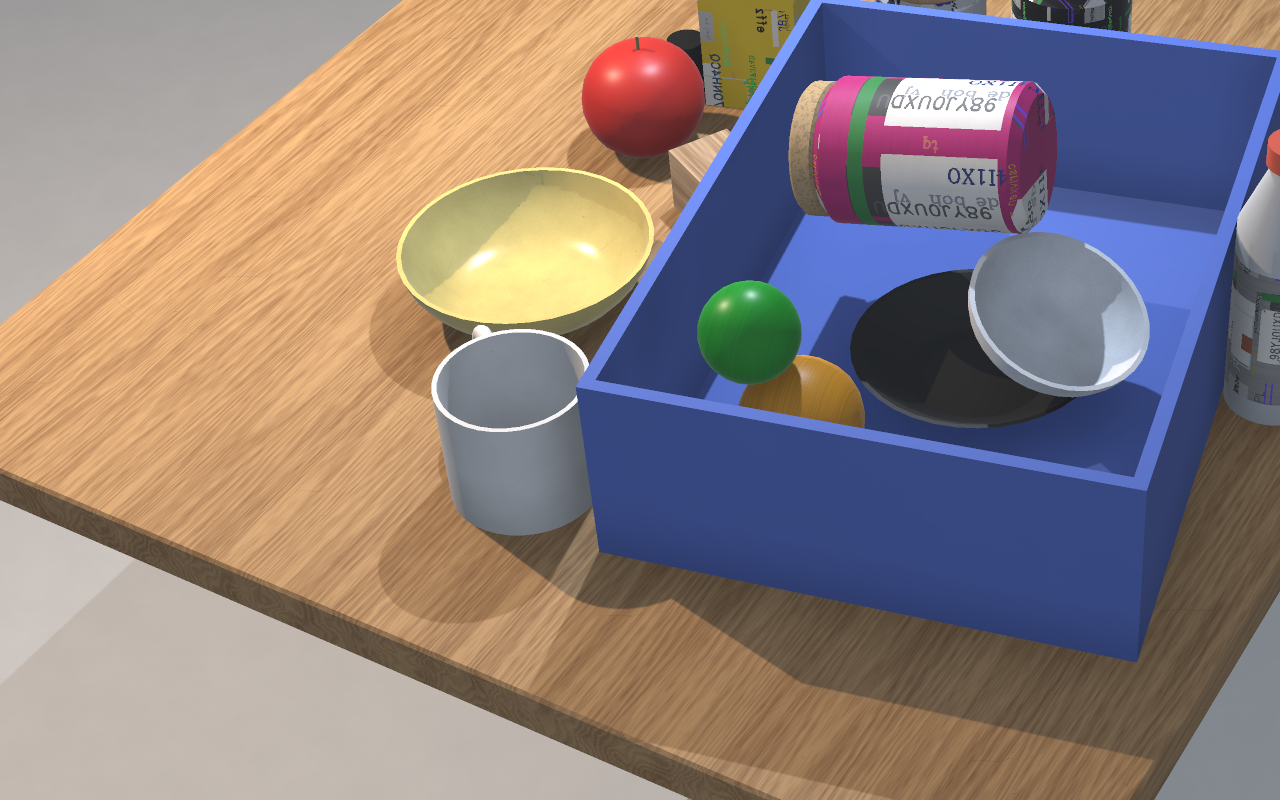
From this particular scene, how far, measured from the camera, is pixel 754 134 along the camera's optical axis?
4.793 feet

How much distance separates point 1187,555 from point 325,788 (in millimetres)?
1040

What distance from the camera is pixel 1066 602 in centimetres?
124.5

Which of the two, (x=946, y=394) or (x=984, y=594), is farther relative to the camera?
(x=946, y=394)

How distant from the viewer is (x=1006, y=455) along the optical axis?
3.955 ft

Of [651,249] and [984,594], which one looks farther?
[651,249]

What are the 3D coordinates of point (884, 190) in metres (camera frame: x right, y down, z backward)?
(0.139, -0.119, -1.385)

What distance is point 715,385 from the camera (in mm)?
1449

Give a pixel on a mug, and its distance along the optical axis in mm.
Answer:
[515,461], 1334 mm

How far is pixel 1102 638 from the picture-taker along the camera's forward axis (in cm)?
125.2

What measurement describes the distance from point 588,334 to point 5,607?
1059 mm

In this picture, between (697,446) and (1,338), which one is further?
(1,338)

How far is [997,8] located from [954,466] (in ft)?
2.047

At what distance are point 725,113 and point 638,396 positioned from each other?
456 millimetres

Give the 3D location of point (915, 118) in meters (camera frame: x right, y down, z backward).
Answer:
(0.155, -0.158, -1.373)

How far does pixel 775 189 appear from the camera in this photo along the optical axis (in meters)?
1.519

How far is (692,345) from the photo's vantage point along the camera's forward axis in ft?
4.657

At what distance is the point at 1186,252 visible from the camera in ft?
4.937
